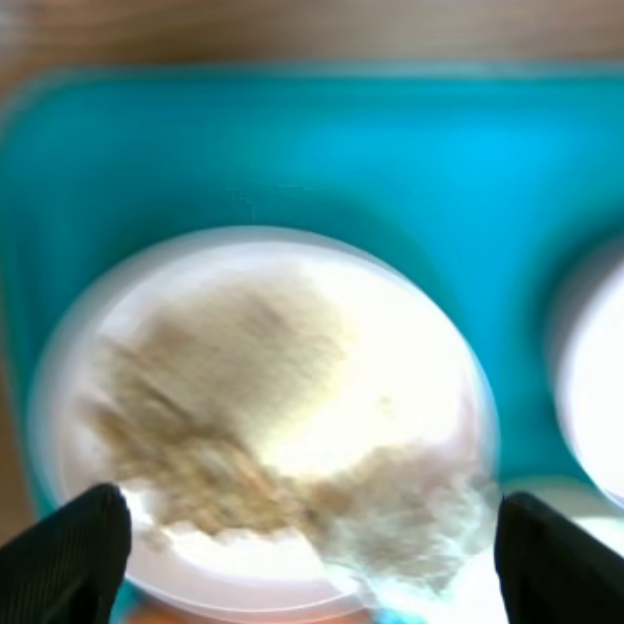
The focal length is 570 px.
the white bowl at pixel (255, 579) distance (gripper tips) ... 20.4 centimetres.
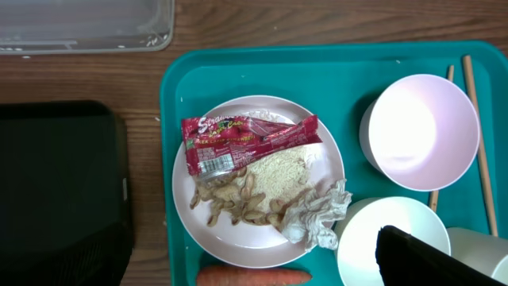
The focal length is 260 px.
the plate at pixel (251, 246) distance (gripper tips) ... 21.0 centimetres.
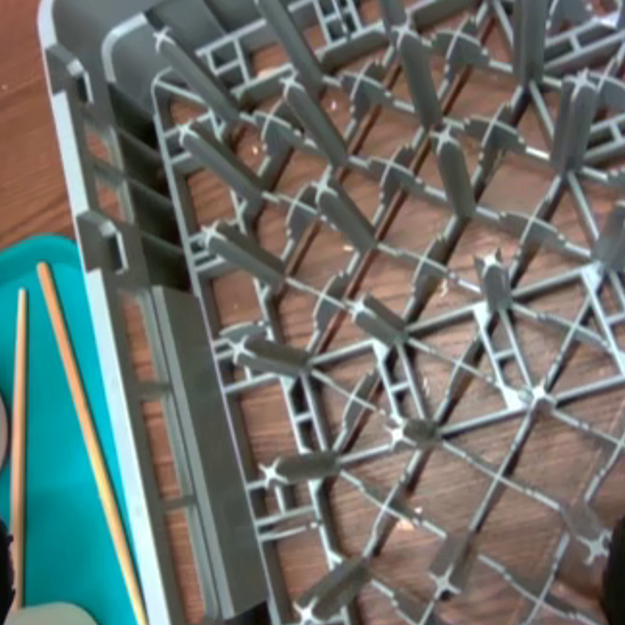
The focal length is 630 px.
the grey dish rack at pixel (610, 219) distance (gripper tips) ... 19.0 centimetres.
